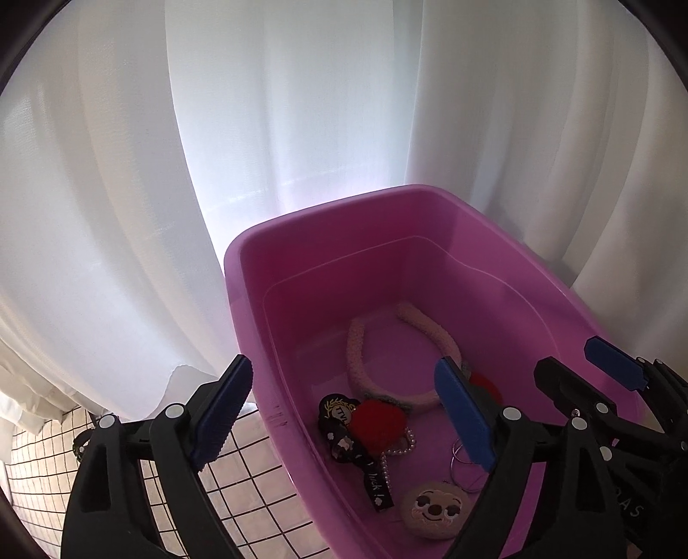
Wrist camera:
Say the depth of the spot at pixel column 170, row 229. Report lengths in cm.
17.8 cm
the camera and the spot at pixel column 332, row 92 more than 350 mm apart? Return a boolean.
false
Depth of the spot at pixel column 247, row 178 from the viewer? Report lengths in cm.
22.7 cm
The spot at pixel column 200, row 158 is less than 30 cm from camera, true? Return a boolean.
true
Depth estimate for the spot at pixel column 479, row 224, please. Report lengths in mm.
239 mm
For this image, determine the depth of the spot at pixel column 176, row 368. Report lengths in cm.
27.3 cm
